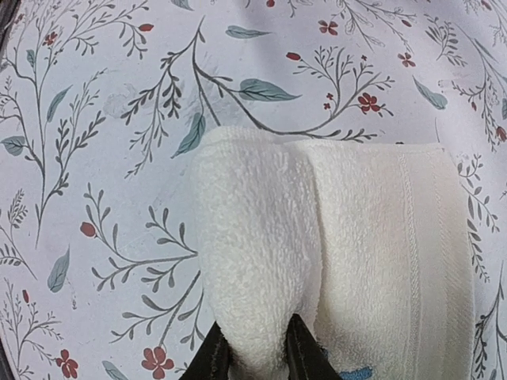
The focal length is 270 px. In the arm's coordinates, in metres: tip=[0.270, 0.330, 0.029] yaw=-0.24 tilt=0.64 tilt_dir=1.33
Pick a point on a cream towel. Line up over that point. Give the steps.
Cream towel: pixel (381, 207)
Going straight down, the gripper lands at: (258, 325)
Gap right in the picture ~ 0.059 m
Gap up in the picture ~ 0.045 m
Picture right, in the arm's axes = (cos(yaw), sin(yaw)) = (cos(-0.24), sin(-0.24)) = (0.971, -0.238)
Picture up, in the arm's axes = (-sin(yaw), cos(yaw)) = (0.238, 0.971)
Move = gap right * picture right + gap up * picture up = 0.059 * (0.971, -0.238) + 0.045 * (0.238, 0.971) = (0.068, 0.030) m
New position = tip + move = (0.270, 0.330) + (0.068, 0.030) = (0.338, 0.360) m
Distance to move = sqrt(0.068**2 + 0.030**2) = 0.074 m
Lined up to begin with (within 0.02 m)? 0.074 >= 0.02, so no
